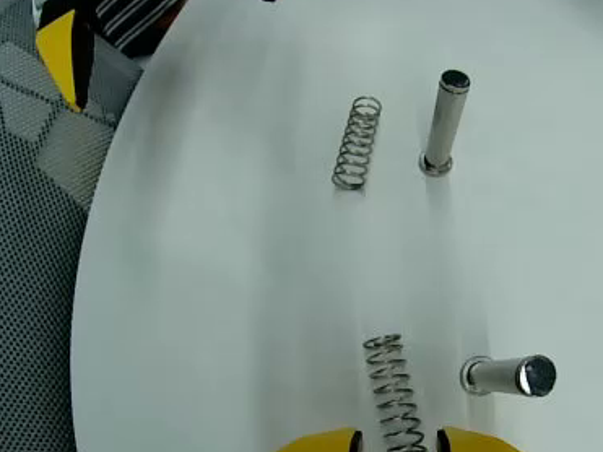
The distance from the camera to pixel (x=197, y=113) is 9 in.
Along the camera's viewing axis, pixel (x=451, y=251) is 6 in out.
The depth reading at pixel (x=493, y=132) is 6 in.
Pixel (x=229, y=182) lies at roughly 7 in from the camera.
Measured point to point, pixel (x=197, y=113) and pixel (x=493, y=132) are 7 in apart.
